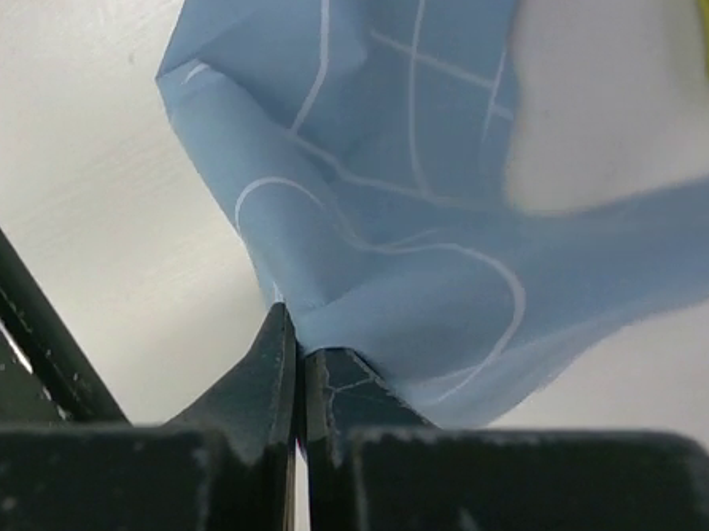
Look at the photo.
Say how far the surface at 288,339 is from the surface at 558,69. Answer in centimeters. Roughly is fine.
31 centimeters
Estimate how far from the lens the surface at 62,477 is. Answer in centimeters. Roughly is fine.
3 centimeters
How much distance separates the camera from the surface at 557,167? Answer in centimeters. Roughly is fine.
38 centimeters
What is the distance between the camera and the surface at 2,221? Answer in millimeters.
421 millimeters
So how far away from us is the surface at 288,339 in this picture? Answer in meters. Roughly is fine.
0.11 meters
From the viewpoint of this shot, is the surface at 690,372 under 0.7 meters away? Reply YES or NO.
YES
